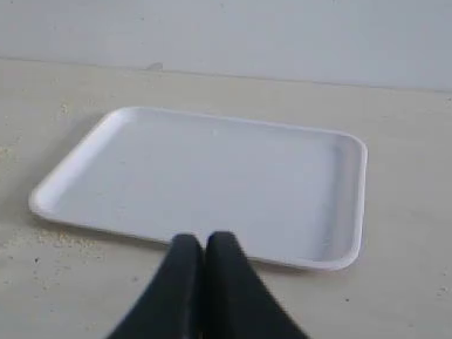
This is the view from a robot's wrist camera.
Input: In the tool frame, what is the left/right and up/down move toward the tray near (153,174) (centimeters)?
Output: The gripper should go 4.3 centimeters left and 15.6 centimeters down.
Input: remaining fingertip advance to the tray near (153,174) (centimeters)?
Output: 37.1 centimeters or so.
